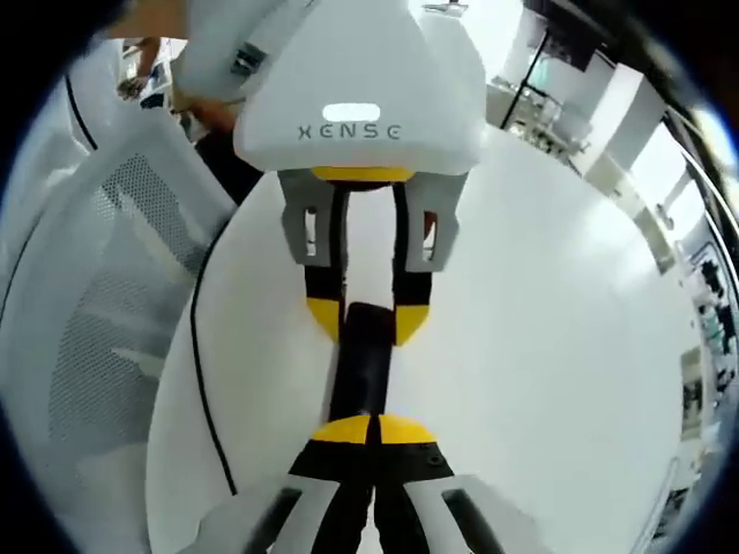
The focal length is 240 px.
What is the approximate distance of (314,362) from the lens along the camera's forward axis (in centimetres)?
18.0

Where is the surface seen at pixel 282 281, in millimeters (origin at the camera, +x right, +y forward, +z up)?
(-79, 206, 11)

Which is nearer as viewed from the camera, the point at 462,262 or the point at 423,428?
the point at 423,428

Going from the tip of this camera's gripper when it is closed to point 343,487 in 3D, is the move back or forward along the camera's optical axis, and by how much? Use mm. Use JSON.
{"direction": "back", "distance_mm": 74}

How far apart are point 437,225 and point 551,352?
0.678ft

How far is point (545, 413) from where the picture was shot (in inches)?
6.98

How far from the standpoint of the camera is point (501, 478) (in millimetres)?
150

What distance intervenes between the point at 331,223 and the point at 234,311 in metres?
0.128

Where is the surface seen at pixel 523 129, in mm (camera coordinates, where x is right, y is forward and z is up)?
(1479, 1633, 1595)

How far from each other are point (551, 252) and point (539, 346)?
0.150m

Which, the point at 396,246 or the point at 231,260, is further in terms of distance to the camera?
the point at 231,260

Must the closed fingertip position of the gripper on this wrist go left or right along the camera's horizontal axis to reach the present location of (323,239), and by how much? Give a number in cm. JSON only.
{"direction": "left", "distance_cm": 3.7}

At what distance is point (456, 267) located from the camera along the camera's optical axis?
0.234m

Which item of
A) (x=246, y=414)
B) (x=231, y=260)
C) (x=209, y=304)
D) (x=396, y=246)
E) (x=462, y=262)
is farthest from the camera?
(x=462, y=262)

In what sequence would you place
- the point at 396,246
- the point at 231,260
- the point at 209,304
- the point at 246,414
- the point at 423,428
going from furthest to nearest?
the point at 231,260 > the point at 209,304 > the point at 246,414 > the point at 396,246 > the point at 423,428

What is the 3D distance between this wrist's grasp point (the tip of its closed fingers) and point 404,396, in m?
0.058

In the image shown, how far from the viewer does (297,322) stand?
192 millimetres

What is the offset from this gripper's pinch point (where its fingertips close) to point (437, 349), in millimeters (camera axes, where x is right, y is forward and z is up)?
(43, 68, 9)

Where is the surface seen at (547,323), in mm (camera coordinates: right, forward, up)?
(196, 220, -34)

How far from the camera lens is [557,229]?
0.979 feet

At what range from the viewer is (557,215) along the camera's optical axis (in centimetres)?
31.8

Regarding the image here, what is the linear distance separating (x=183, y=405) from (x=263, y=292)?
0.131 meters

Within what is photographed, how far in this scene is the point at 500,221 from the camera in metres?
0.278

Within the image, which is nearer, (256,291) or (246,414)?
(246,414)

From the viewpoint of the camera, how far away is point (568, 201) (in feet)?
1.168

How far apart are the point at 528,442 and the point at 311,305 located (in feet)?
0.760

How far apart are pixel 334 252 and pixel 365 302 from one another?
2.71 inches
